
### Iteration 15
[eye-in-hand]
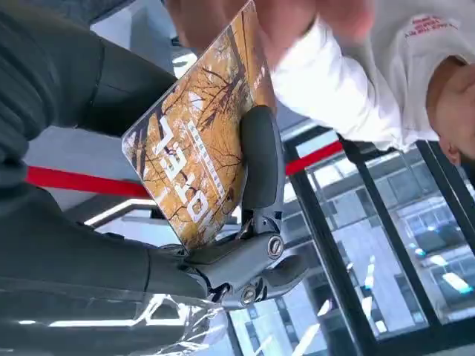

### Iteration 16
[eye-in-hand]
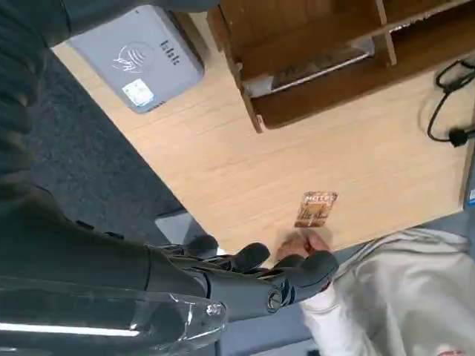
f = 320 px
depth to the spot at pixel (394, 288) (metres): 0.8
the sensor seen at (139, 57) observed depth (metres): 0.3
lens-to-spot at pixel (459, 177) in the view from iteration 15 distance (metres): 2.8
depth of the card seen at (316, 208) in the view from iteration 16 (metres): 0.5
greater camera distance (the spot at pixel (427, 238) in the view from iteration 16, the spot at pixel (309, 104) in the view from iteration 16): spot at pixel (427, 238) in the view from iteration 16
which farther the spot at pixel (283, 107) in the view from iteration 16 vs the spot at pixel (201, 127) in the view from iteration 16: spot at pixel (201, 127) in the view from iteration 16
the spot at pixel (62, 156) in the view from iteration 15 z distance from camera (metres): 2.4
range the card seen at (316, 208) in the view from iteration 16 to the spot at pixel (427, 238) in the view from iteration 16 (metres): 0.5
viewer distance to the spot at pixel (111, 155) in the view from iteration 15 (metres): 2.6
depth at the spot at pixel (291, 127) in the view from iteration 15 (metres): 3.4
